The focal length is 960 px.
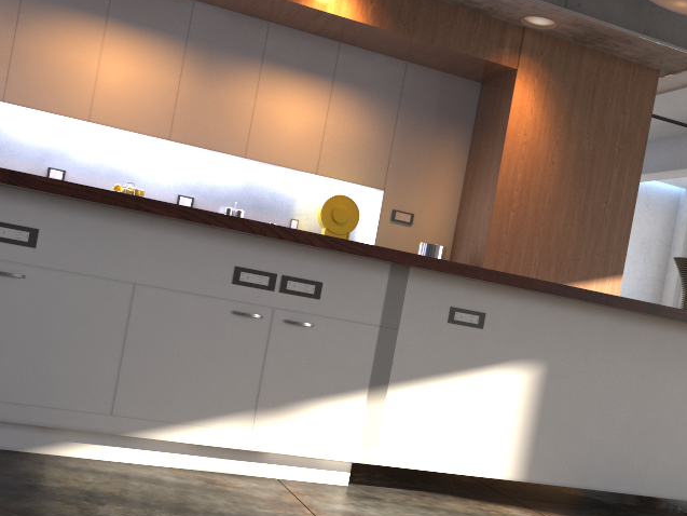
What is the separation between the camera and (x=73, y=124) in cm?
625

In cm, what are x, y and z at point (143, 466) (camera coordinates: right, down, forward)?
(-73, 77, 354)

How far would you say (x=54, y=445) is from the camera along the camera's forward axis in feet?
11.5

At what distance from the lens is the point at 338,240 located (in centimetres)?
361

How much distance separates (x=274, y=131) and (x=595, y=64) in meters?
2.21

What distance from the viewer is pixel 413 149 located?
6.67 m

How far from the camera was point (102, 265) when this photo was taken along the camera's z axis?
3.48 meters

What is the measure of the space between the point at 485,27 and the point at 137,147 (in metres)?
2.38

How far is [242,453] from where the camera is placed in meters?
3.69

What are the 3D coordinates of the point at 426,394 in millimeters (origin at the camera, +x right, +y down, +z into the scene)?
(338, 555, 3850)

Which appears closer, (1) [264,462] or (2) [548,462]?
(1) [264,462]

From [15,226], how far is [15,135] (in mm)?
2963

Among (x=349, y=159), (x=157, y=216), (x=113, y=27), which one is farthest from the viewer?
(x=349, y=159)

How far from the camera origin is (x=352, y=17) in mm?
5961

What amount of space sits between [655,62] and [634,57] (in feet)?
0.48

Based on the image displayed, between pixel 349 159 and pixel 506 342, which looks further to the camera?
pixel 349 159

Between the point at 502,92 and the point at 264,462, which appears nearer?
the point at 264,462

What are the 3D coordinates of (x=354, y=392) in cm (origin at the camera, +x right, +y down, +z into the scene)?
(4, 53, 376)

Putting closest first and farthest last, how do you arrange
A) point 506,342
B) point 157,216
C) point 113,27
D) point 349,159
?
1. point 157,216
2. point 506,342
3. point 113,27
4. point 349,159

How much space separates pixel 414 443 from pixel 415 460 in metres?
0.07

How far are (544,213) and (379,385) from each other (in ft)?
9.64

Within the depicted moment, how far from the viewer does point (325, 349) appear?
3.72 meters

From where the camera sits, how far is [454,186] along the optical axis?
676cm
